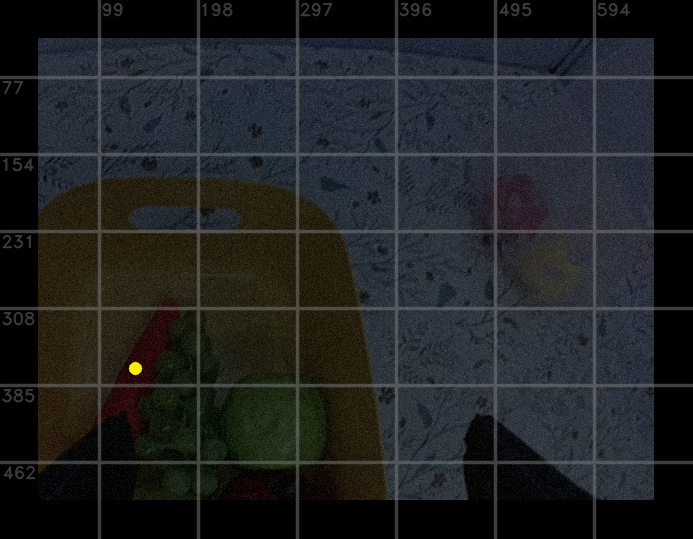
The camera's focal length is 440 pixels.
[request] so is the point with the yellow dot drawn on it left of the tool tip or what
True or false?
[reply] true
